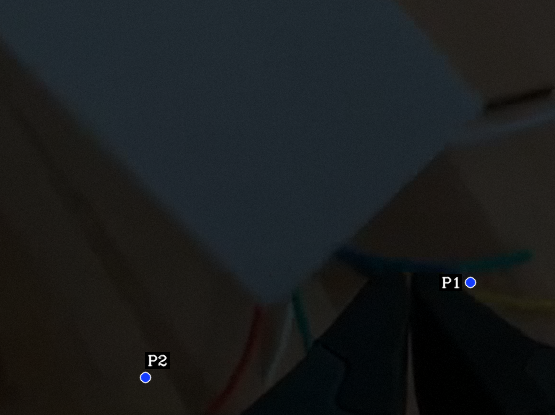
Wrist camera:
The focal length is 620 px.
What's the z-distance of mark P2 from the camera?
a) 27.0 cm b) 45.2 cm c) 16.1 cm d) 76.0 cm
c
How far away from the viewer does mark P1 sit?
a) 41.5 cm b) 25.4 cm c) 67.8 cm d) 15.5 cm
d
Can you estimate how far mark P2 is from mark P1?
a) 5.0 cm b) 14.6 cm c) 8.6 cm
c
